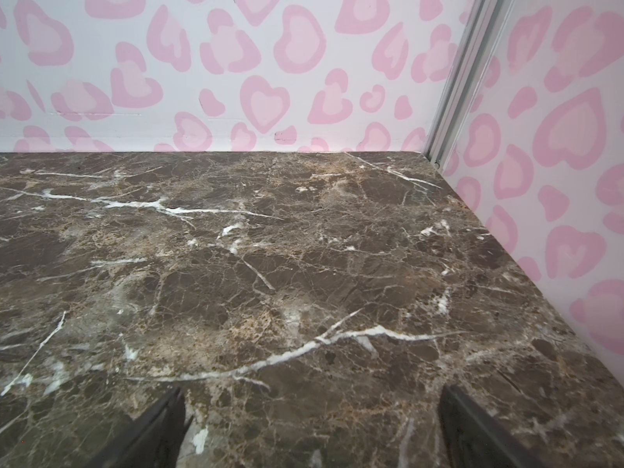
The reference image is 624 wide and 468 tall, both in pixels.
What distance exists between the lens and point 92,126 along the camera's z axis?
38.7 cm

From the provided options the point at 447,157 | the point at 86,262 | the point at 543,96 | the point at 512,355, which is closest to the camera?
the point at 512,355

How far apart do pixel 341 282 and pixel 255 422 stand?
121 mm

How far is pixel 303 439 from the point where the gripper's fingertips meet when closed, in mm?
89

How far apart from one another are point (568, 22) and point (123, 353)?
1.650 ft

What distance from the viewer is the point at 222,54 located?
354 millimetres

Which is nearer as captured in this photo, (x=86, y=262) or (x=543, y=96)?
(x=86, y=262)

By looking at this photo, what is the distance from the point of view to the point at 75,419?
0.16 meters

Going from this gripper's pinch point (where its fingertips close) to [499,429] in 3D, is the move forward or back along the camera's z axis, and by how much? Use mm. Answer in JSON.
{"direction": "back", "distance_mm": 25}

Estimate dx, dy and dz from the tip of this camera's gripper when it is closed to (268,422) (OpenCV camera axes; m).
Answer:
(-0.027, 0.057, 0.067)

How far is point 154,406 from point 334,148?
43.0cm

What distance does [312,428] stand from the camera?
0.528ft

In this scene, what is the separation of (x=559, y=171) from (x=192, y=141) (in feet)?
1.60

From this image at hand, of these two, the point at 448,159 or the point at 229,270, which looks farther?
the point at 448,159

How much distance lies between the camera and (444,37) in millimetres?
375

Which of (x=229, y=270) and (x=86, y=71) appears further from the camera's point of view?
(x=86, y=71)

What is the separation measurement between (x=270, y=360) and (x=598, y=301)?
12.64 inches

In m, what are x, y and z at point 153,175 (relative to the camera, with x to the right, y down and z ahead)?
(-0.205, -0.071, 0.341)

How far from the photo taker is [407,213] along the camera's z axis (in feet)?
1.05

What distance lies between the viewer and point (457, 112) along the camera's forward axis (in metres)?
0.41

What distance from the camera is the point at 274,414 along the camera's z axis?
0.17 m

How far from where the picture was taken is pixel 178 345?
0.19 meters

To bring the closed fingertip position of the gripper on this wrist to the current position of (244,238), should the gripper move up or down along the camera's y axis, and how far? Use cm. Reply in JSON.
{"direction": "up", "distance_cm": 4.6}

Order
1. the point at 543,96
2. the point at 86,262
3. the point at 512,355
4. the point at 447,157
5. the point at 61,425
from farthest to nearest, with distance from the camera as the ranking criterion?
the point at 447,157 → the point at 543,96 → the point at 86,262 → the point at 512,355 → the point at 61,425

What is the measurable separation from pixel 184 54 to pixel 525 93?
17.25 inches

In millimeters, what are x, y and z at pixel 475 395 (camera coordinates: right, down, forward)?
(112, 104, 180)

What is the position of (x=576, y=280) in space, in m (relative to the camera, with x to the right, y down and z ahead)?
(0.279, 0.046, 0.277)
